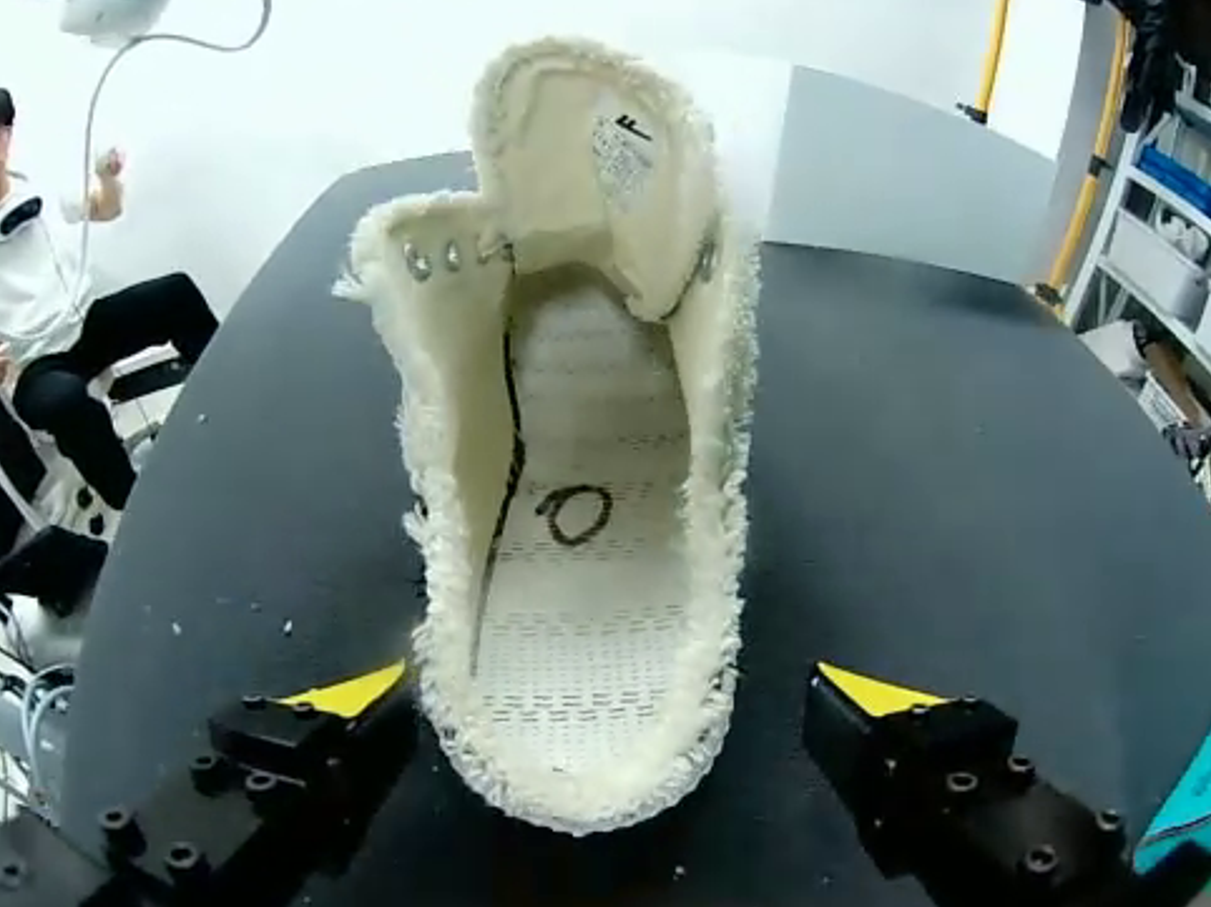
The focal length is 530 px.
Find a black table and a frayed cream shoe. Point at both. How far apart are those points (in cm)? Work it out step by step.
Black table: at (938, 468), depth: about 20.1 cm
Frayed cream shoe: at (576, 395), depth: about 20.5 cm
Gap in the image plane: about 15.8 cm
Depth gap = 20.5 - 20.1 = 0.4 cm
Distance = sqrt(gap in the image plane^2 + depth gap^2) = sqrt(15.8^2 + 0.4^2) = 15.8 cm
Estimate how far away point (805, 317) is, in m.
0.28
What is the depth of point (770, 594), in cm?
16.0
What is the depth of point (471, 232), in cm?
14.1
